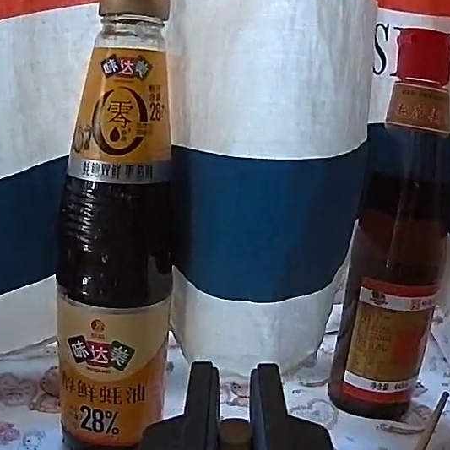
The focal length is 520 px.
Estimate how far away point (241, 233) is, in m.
0.228
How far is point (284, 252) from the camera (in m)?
0.231
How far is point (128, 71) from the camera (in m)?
0.218
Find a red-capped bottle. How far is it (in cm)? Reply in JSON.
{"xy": [400, 226], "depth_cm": 31.1}
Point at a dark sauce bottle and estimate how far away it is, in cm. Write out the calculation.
Location: (114, 226)
Edges: (57, 227), (171, 227)
Apparent size = 171 − 57 = 114 px
Physical size ≈ 5.6 cm
Depth = focal length × physical size / apparent size = 520 × 5.6 / 114 = 25.5 cm
